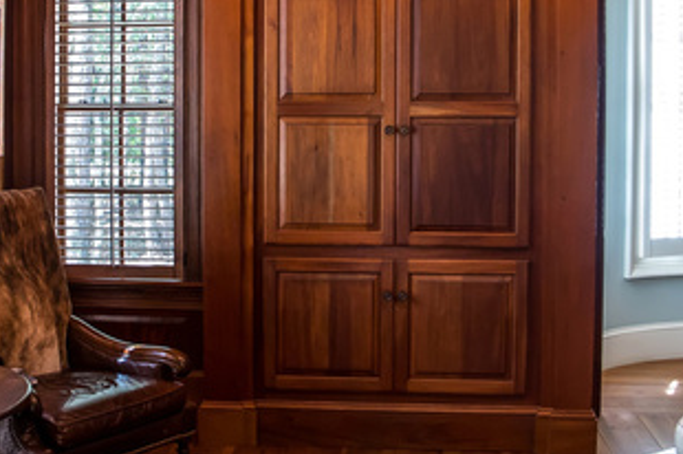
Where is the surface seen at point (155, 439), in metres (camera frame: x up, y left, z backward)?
(-0.71, 0.63, -3.72)

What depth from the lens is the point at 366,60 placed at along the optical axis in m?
4.49

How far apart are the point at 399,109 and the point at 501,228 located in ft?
2.10

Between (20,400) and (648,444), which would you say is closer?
(20,400)

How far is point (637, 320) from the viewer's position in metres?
6.35

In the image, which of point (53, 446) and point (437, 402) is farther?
point (437, 402)

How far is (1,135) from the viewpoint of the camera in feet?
15.7

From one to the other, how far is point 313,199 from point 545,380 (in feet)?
3.96

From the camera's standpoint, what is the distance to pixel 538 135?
446 cm

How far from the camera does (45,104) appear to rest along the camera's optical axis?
4.93 m

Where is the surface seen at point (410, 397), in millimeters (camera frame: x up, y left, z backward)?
(-711, -289, -4615)

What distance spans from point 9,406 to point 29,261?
1.31 meters

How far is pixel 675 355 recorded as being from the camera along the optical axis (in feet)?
21.0

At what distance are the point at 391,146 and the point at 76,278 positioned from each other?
5.19 ft

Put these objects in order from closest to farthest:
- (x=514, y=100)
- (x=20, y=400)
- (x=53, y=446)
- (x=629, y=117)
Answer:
1. (x=20, y=400)
2. (x=53, y=446)
3. (x=514, y=100)
4. (x=629, y=117)

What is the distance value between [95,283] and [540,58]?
2196 millimetres

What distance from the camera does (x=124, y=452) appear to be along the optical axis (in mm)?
3606

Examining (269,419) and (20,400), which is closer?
(20,400)

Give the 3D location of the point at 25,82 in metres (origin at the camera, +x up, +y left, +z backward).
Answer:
(0.65, 1.42, -4.91)

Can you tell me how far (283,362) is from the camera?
466cm

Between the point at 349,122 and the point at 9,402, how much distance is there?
210 centimetres

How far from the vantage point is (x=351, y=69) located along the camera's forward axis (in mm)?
4498

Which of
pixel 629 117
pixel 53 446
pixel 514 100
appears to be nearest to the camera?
pixel 53 446
